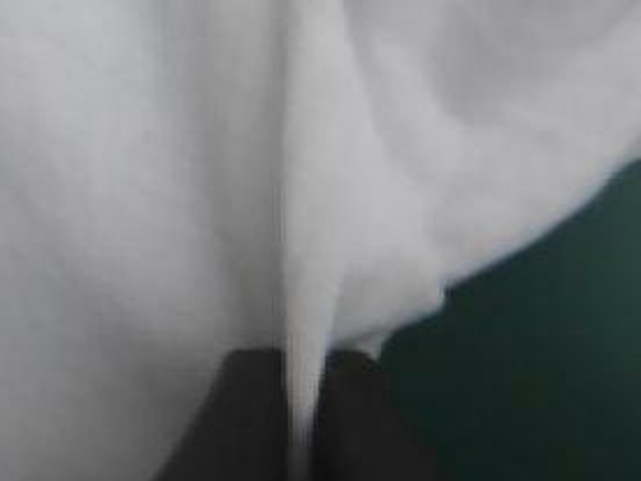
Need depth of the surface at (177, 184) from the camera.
0.129 meters.
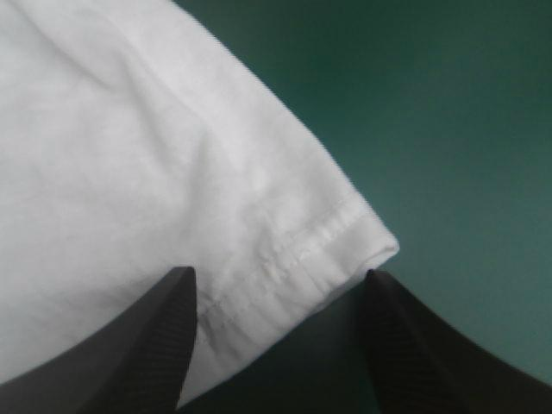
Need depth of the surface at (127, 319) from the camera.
0.089 meters.
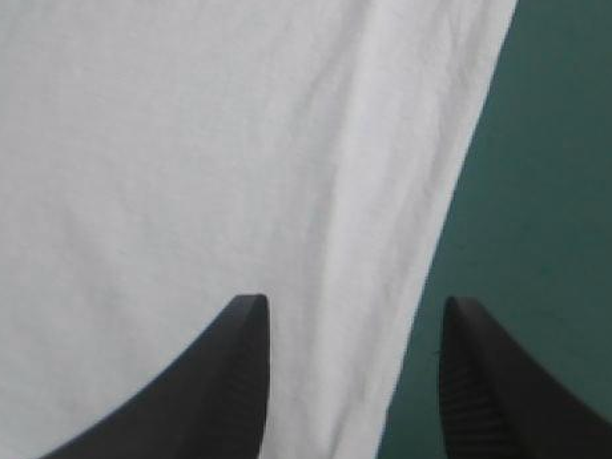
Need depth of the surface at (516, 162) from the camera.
0.355 meters.
